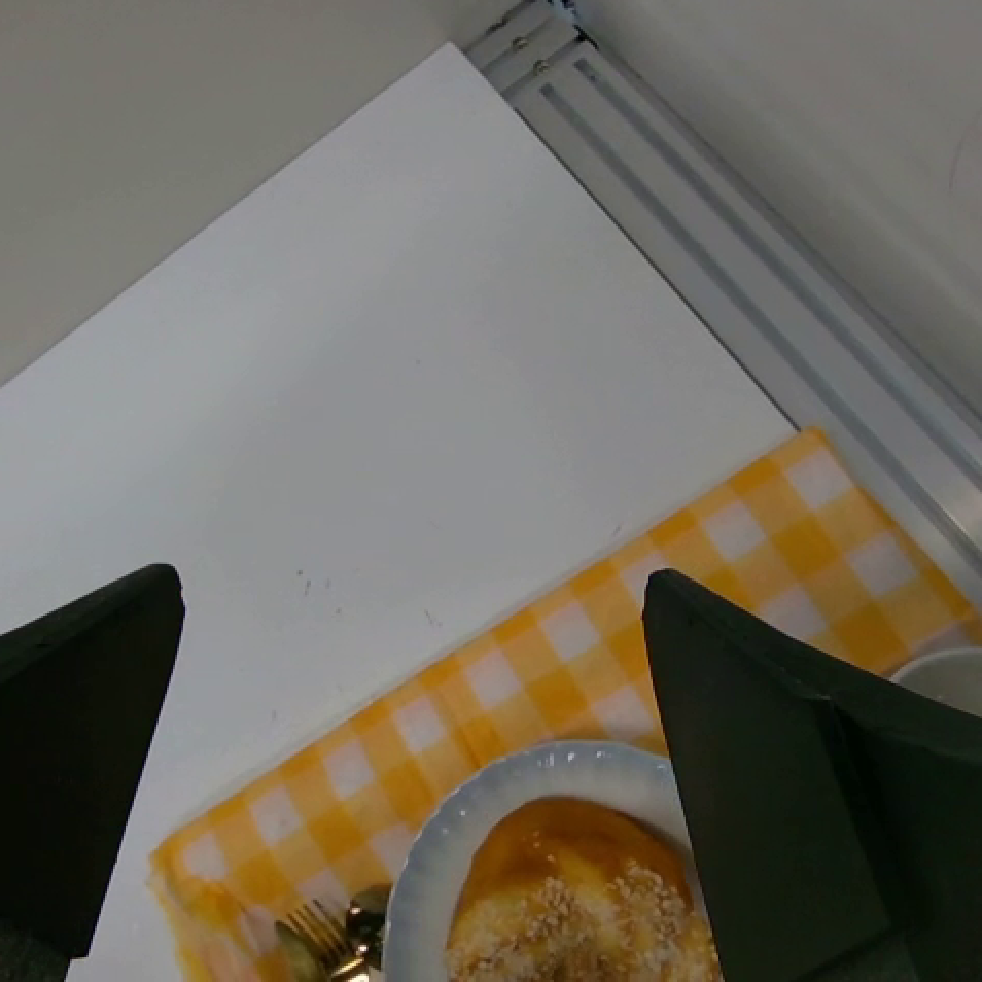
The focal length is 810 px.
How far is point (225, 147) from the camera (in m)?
0.57
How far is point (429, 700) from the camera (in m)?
0.45
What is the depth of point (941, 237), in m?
0.39
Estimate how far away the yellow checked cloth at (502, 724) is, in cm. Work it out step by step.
Actual span ≈ 45.0 cm
Edge pixels: (155, 888), (904, 536)
Apparent span = √((904 − 155)² + (888 − 536)²) = 828 px
Depth = focal length × actual span ÷ apparent span = 810 × 45.0 ÷ 828 = 44.0 cm
